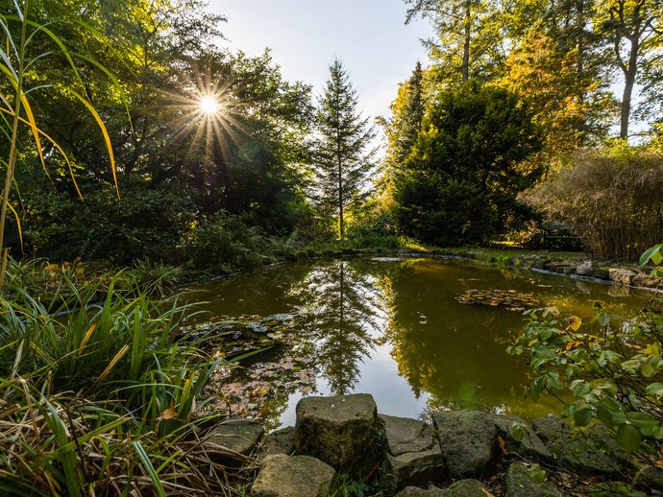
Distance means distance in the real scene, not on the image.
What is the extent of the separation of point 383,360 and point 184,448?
215cm

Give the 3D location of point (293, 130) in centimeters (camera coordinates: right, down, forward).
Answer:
(-206, -638, 1650)

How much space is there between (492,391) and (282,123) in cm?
1489

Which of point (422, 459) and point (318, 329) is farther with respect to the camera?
point (318, 329)

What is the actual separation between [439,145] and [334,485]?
12313 millimetres

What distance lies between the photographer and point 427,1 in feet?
41.9

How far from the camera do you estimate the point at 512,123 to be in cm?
1124

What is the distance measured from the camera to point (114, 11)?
753 cm

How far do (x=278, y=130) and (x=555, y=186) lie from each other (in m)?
12.0

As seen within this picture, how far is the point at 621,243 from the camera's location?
6562mm

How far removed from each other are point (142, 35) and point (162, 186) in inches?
159

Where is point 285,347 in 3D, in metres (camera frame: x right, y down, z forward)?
(-0.49, 1.08, 3.29)

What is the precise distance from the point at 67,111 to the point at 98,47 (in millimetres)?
2430

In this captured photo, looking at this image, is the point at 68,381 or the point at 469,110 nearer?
the point at 68,381

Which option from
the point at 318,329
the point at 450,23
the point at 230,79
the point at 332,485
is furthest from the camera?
the point at 450,23

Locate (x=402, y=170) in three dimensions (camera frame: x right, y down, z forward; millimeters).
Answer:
(4399, -4878, 18969)

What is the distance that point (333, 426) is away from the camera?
1.61 meters

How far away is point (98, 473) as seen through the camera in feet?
3.31

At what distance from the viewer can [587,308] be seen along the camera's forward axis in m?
4.31

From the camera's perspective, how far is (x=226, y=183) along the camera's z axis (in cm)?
1259

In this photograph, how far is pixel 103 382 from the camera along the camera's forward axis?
1421 mm

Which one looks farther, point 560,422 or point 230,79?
point 230,79

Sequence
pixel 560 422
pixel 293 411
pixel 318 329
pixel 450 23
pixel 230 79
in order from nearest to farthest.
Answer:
1. pixel 560 422
2. pixel 293 411
3. pixel 318 329
4. pixel 230 79
5. pixel 450 23
